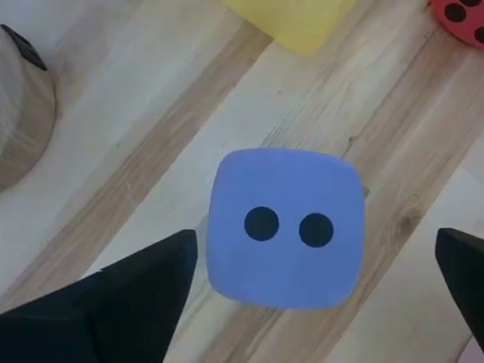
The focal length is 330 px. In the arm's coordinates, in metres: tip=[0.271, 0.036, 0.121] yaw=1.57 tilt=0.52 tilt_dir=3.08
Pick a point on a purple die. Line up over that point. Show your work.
Purple die: pixel (281, 227)
Where the gripper would land: (308, 241)
Offset right in the picture: about -0.014 m
Offset up in the picture: about 0.007 m
Picture right, in the arm's axes = (cos(yaw), sin(yaw)) = (cos(1.57), sin(1.57)) = (0.001, 1.000)
Picture up, in the arm's axes = (-sin(yaw), cos(yaw)) = (-1.000, 0.001)
Move = offset right * picture right + offset up * picture up = -0.014 * (0.001, 1.000) + 0.007 * (-1.000, 0.001) = (-0.007, -0.014) m
Target = tip + move = (0.271, 0.036) + (-0.007, -0.014) = (0.264, 0.022) m
Distance to move = sqrt((-0.007)^2 + (-0.014)^2) = 0.016 m
Lined up before the move (within 0.02 m)? 0.016 < 0.02, so yes
